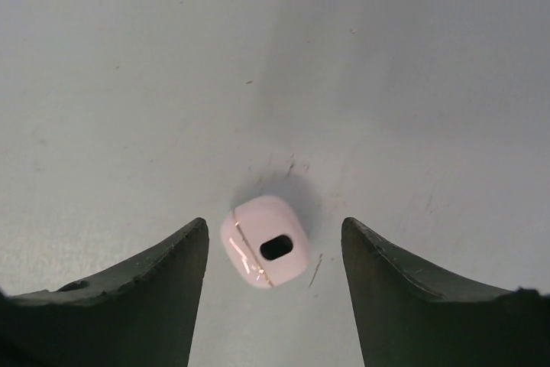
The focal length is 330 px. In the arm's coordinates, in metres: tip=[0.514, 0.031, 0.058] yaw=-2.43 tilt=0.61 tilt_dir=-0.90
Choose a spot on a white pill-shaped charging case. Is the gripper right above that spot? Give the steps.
White pill-shaped charging case: pixel (263, 237)
Going straight down, the gripper lands at: (271, 198)
Offset right in the image ≈ -0.005 m
Offset up in the image ≈ -0.020 m
Image right, in the arm's axes = (cos(yaw), sin(yaw)) = (cos(-2.43), sin(-2.43)) = (-0.757, -0.653)
Image up, in the arm's axes = (-sin(yaw), cos(yaw)) = (0.653, -0.757)
Move = offset right · image right + offset up · image up = -0.005 · (-0.757, -0.653) + (-0.020) · (0.653, -0.757) = (-0.009, 0.018) m
Target = tip + move = (0.514, 0.031) + (-0.009, 0.018) = (0.505, 0.049) m
Distance to move = √((-0.009)² + 0.018²) = 0.02012 m
Lined up (within 0.02 m)? 0.02012 ≥ 0.02, so no
